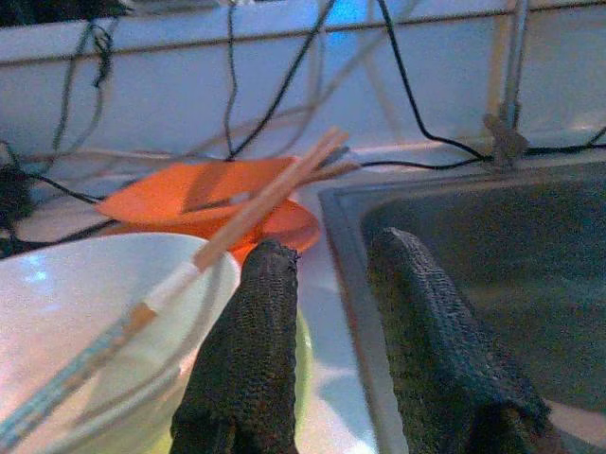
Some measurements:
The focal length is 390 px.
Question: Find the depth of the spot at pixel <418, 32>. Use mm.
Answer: roughly 489 millimeters

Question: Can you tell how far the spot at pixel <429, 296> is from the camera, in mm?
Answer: roughly 69 millimeters

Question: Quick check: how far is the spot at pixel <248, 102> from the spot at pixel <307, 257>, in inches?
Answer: roughly 10.3 inches

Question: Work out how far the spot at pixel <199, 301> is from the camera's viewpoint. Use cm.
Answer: roughly 18.3 centimeters

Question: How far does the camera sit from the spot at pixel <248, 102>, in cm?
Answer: roughly 50.4 centimeters

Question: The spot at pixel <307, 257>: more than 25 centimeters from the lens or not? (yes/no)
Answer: yes

